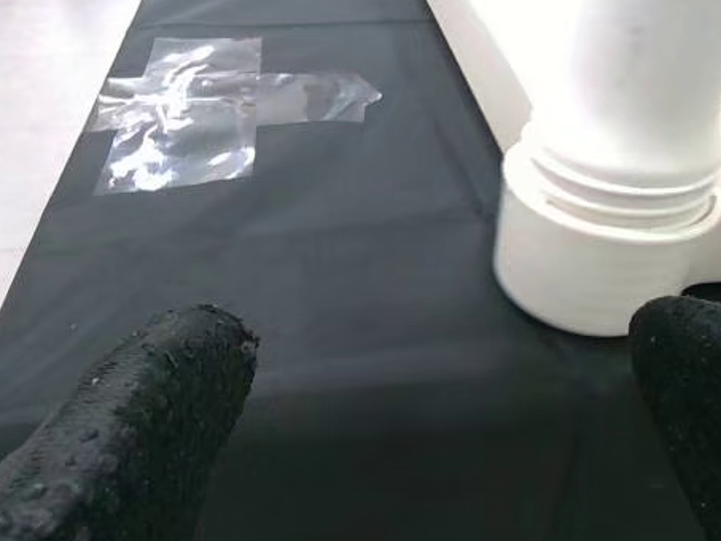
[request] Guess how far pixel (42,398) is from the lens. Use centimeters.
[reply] 17.2cm from the camera.
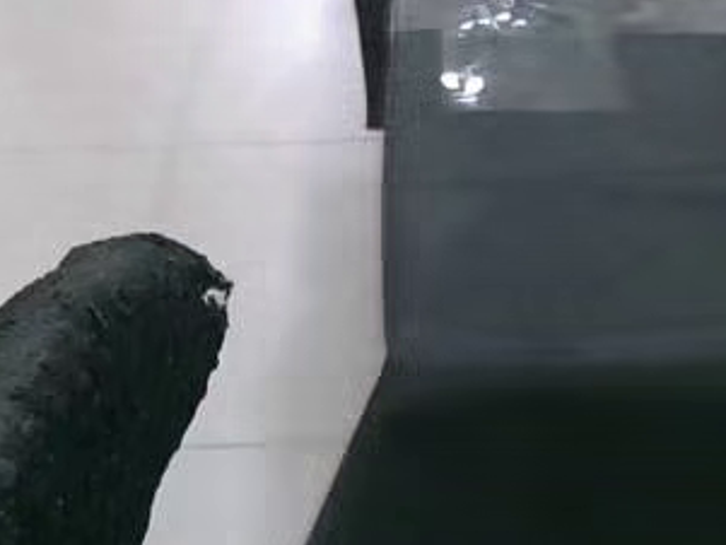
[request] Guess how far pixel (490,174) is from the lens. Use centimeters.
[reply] 27.0cm from the camera.
